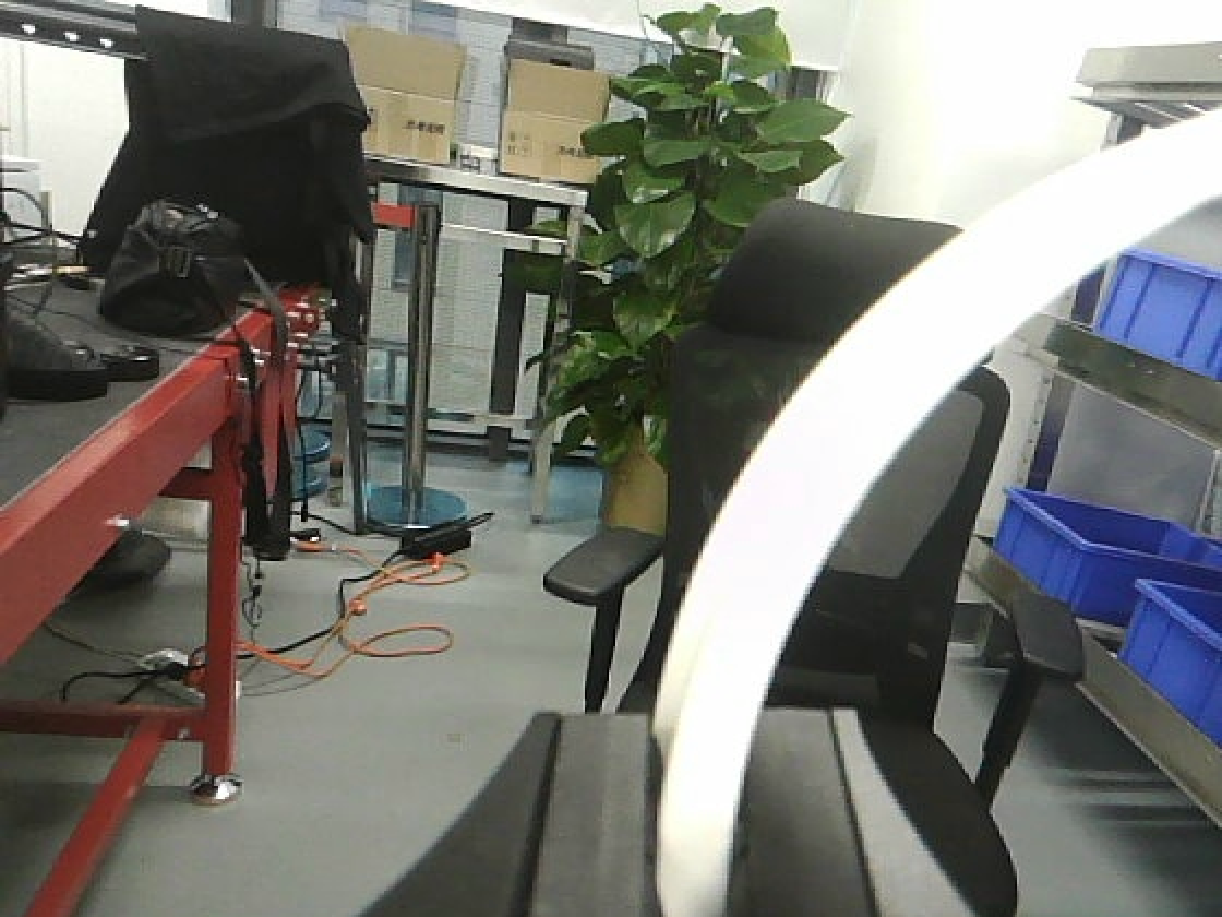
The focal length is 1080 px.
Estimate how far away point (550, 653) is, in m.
2.389
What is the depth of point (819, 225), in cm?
148.7
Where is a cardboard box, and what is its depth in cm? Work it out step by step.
Pixel: (555, 103)
Edges: (547, 180), (561, 67)
Span in pixels = √((561 - 547)² + (180 - 67)²) = 114 px
True span ≈ 27.2 cm
Depth = focal length · true span / span in pixels = 1080 · 27.2 / 114 = 257.7 cm
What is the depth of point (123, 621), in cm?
225.3
